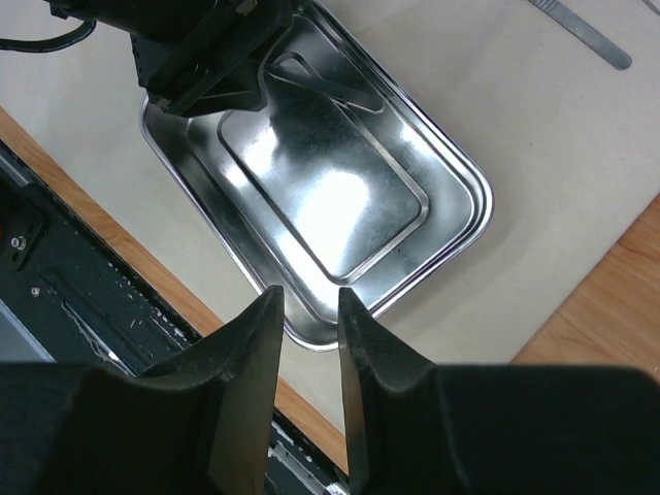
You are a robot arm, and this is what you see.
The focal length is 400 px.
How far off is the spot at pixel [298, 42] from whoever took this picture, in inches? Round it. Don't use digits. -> Twelve inches.
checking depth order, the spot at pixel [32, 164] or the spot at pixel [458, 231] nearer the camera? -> The spot at pixel [458, 231].
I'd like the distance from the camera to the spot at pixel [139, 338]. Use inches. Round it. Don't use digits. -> Fourteen inches.
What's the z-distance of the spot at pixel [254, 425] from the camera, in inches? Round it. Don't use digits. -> Four inches.
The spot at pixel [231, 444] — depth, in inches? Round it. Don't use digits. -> Three inches.
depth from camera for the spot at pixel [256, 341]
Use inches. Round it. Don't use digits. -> Four inches.
